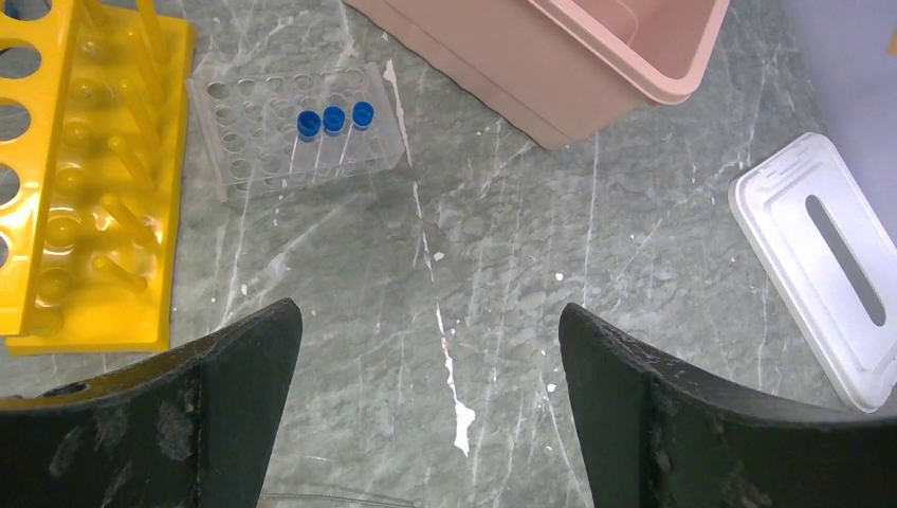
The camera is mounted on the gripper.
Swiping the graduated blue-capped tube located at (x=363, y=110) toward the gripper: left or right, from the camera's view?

right

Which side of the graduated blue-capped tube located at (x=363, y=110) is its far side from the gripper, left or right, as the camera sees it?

left

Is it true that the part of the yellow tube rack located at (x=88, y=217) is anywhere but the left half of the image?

no

